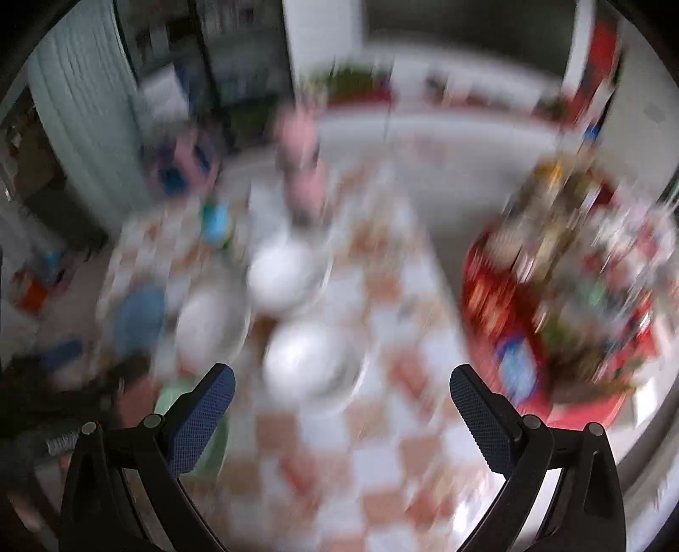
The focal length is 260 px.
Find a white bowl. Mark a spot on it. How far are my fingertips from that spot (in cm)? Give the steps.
Where the fingertips would meet: at (344, 362), depth ≈ 12.9 cm
White bowl: at (314, 363), depth ≈ 36.5 cm
Forward = object depth - fingertip depth = 36.5 - 12.9 = 23.6 cm
Right of the fingertips ≈ -4.1 cm
Down from the fingertips ≈ 6.8 cm
Total distance = √(forward² + right² + down²) = √(23.6² + (-4.1)² + 6.8²) = 24.9 cm
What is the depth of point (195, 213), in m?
0.542
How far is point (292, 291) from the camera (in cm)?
42.5
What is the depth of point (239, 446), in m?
0.304
